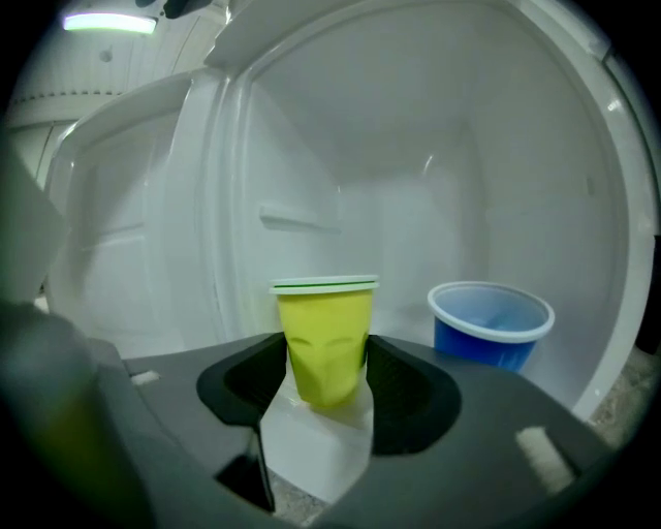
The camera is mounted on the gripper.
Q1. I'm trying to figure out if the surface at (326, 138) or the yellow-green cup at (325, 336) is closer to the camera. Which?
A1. the yellow-green cup at (325, 336)

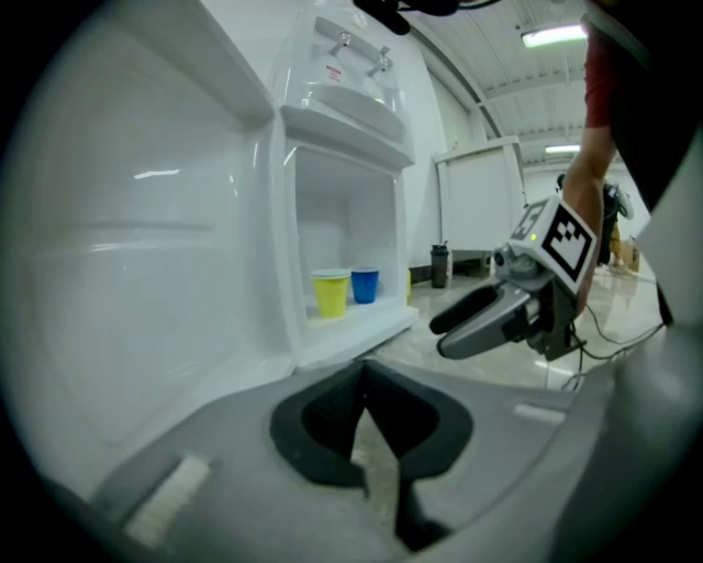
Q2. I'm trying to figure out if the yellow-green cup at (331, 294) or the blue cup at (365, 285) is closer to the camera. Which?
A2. the yellow-green cup

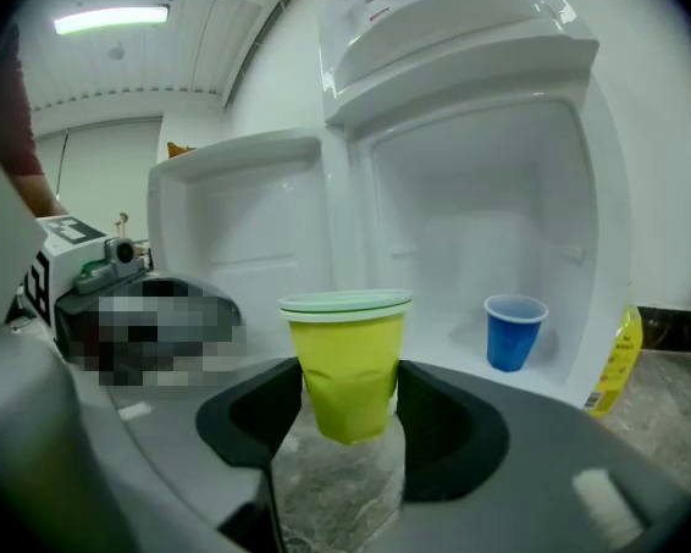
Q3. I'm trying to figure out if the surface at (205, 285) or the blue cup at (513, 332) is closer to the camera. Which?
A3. the blue cup at (513, 332)

